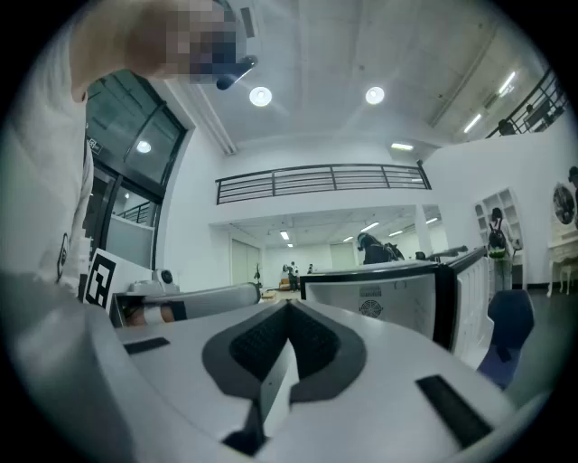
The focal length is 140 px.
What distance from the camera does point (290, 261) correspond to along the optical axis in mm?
7406

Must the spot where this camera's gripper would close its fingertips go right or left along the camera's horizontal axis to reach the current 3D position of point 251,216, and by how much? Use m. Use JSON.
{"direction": "left", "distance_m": 0.937}

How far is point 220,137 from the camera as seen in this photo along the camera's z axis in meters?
3.276

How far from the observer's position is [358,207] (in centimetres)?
294.4

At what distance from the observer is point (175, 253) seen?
2.016 metres

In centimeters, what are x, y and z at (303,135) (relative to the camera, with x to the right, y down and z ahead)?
(36.7, -305.1, 372.2)

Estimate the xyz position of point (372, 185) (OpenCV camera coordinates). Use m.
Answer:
(2.194, -1.271, 3.289)

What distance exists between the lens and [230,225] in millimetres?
4195

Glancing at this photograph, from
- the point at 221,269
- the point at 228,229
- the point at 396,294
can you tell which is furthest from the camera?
the point at 228,229

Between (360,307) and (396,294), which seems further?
(360,307)

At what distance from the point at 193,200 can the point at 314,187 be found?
2.910 meters

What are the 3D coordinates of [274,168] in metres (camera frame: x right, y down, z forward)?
(-0.508, -1.785, 3.579)

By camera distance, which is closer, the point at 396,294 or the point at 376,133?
the point at 396,294

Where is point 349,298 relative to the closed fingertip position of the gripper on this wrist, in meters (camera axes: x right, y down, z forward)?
(0.259, 0.242, 0.435)

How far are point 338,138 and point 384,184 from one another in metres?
2.066

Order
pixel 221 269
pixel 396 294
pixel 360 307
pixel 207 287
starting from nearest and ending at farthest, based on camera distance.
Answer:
1. pixel 396 294
2. pixel 360 307
3. pixel 207 287
4. pixel 221 269

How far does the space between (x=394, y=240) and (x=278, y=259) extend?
640.9cm

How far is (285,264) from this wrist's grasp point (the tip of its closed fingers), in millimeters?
7491

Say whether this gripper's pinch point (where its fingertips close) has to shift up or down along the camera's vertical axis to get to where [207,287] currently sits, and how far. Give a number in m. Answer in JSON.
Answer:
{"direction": "down", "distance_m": 1.249}

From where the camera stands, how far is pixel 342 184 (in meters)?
3.344

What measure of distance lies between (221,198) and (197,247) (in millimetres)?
1481

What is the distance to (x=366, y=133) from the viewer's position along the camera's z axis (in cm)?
367.1

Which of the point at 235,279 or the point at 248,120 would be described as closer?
the point at 248,120

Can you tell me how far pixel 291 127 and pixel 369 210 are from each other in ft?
10.741

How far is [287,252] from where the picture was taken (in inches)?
297.25

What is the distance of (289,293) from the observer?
6983 mm

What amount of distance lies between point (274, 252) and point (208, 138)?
20.036 ft
